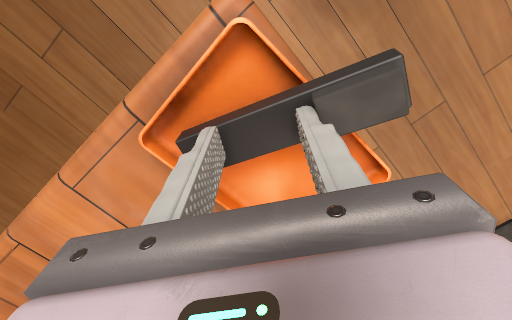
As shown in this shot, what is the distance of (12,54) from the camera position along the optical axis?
0.87 m

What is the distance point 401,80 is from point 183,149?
0.15 m

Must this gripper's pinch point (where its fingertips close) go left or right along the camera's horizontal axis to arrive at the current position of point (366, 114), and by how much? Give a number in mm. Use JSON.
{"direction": "right", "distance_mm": 63}

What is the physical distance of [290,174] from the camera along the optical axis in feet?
0.79

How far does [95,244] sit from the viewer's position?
79 mm

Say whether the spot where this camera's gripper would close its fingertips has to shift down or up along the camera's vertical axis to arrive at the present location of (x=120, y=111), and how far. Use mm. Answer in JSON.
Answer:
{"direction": "up", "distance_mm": 21}

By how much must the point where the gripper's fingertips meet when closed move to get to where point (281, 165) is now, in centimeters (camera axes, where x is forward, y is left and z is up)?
(5.1, -2.0, -2.3)

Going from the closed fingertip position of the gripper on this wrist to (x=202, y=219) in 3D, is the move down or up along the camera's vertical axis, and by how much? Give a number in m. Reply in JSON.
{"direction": "down", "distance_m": 0.035}

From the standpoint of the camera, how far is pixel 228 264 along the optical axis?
0.06m

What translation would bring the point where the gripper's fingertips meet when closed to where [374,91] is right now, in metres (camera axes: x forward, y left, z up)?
(-0.031, -0.065, 0.021)

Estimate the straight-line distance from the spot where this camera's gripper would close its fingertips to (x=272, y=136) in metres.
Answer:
0.01

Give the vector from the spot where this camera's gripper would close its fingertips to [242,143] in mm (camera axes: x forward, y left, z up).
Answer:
(12, 12, -6)

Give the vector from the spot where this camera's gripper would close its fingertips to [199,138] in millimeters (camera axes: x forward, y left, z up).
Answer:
(-18, 37, -5)

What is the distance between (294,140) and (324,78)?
0.148 ft

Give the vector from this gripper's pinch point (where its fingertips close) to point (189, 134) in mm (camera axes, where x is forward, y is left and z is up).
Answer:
(17, 51, 1)

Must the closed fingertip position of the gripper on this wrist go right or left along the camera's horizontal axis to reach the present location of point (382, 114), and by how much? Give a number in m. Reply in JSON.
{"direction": "right", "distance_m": 0.072}

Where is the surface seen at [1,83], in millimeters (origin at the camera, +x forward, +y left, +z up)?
(915, 853, 257)

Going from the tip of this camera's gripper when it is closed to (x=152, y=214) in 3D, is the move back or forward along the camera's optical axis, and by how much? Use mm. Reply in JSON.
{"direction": "back", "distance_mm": 80}

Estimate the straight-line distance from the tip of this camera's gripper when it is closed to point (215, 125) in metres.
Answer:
0.03
